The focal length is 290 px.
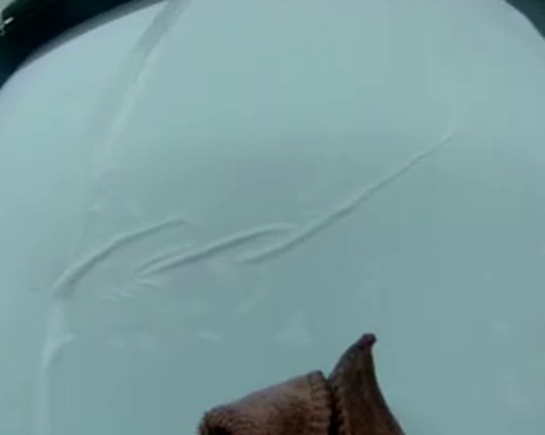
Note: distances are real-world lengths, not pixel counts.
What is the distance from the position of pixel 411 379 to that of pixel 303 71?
22.1 cm

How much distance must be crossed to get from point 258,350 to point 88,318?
0.101 m

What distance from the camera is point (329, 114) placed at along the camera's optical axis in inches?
7.68

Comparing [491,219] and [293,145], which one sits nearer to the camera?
[491,219]

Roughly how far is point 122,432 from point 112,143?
0.675ft

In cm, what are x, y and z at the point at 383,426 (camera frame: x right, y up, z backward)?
(3.7, -6.7, -7.6)

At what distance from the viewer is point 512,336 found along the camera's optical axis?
10.0cm

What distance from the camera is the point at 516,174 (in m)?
0.149

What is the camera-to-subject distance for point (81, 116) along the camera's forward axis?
0.894 feet

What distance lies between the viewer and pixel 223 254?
14.9 centimetres

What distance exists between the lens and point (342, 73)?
221mm

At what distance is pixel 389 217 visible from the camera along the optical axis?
0.144 m

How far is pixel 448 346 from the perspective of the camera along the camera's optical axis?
10.4 centimetres

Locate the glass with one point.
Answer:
(342,172)

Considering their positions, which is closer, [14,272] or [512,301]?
[512,301]

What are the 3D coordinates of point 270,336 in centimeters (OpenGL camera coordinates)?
(-0.1, -5.1, -12.1)

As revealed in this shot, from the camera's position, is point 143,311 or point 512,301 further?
point 143,311

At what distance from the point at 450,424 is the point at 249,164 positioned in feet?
0.551
